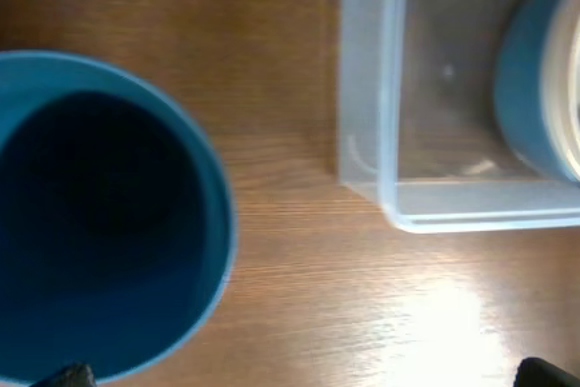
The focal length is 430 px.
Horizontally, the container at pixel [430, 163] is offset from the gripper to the right.
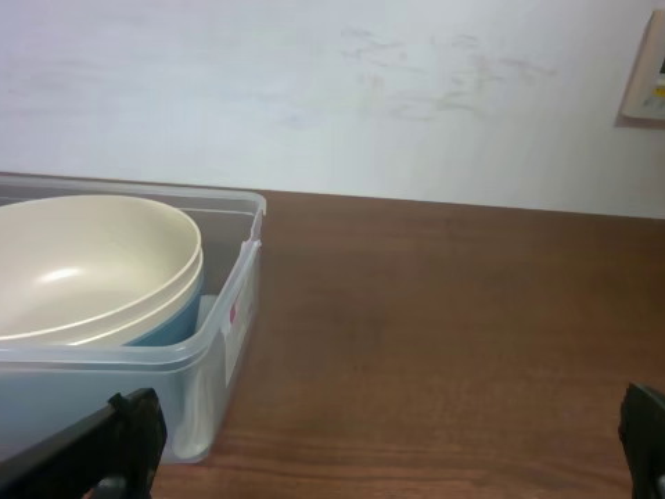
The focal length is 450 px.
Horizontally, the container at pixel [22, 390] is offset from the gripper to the left.
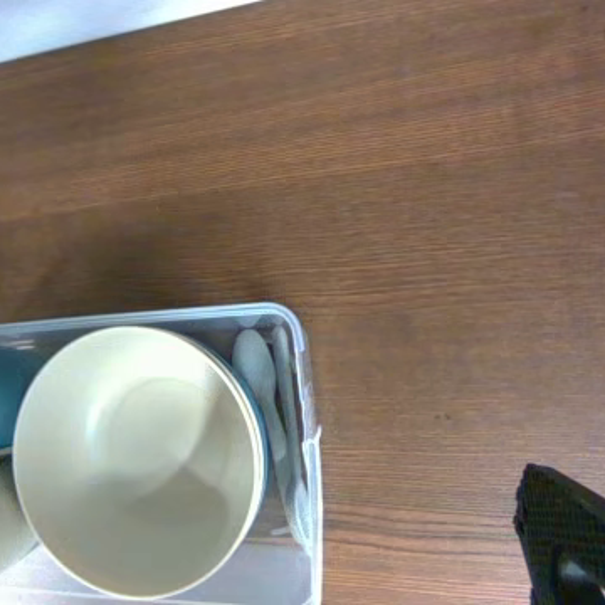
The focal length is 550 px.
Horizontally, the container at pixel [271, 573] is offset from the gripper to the right.
